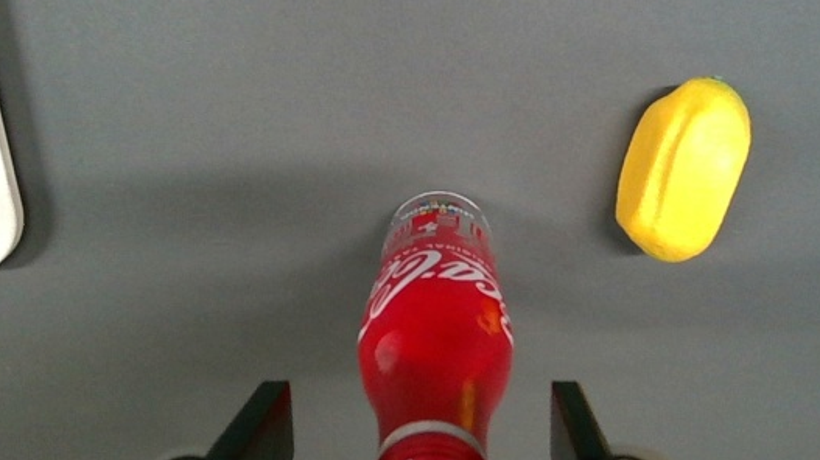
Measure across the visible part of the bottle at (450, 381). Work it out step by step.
Physical size ≈ 4.2 cm
Opposite edges: (363, 381), (506, 381)
Size in pixels = 506 − 363 = 143 px
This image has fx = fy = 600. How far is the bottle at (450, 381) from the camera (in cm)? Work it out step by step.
Distance = focal length × physical size ÷ size in pixels = 600 × 4.2 ÷ 143 = 17.6 cm
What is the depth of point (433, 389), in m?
0.155
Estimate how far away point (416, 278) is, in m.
0.196
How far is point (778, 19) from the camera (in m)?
0.273
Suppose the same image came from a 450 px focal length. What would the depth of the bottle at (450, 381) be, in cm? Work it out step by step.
Distance = focal length × physical size ÷ size in pixels = 450 × 4.2 ÷ 143 = 13.2 cm
